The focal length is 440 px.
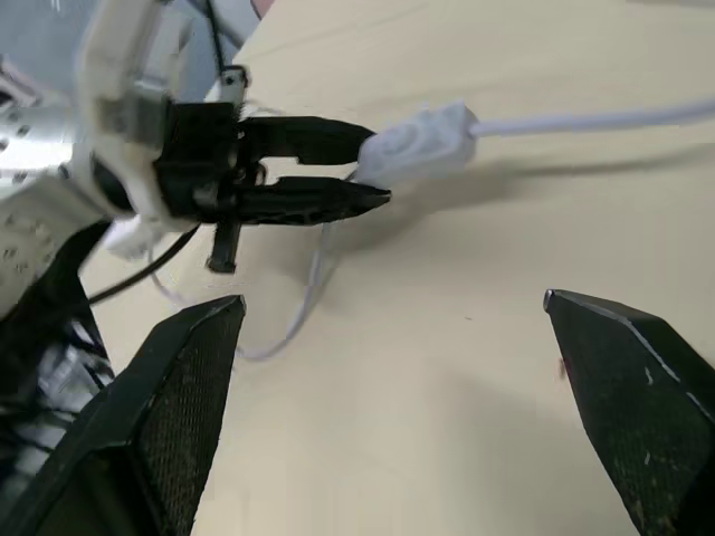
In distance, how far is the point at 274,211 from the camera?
0.204 metres

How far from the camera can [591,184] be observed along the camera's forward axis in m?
0.178

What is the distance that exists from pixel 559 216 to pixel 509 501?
0.111 m

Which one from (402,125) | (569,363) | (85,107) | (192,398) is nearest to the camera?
(192,398)

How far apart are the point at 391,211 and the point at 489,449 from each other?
0.137 metres

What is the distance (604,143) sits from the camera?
7.18 inches

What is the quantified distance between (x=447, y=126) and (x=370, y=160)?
3.8cm

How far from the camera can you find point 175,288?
0.351 meters

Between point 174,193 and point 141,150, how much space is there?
1.15 inches

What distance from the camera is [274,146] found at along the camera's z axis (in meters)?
0.229

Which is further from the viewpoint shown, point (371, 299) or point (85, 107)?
point (371, 299)

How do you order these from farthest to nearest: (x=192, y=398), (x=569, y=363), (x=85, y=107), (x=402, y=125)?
1. (x=402, y=125)
2. (x=85, y=107)
3. (x=569, y=363)
4. (x=192, y=398)

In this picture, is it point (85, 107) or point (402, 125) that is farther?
point (402, 125)

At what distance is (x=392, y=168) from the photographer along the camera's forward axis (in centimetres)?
19.6

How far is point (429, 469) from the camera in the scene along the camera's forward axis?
160 mm

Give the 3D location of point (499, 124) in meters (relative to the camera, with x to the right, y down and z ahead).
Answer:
(0.062, -0.060, 0.183)

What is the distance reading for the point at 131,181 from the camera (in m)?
0.186

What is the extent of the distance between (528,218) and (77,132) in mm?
208

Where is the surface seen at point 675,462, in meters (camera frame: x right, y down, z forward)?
(0.046, 0.028, 0.062)

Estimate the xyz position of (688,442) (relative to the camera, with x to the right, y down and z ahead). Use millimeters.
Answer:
(46, 24, 59)

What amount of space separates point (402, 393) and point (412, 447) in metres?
0.022

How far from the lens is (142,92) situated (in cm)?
15.6

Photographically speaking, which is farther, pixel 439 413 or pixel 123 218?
pixel 123 218
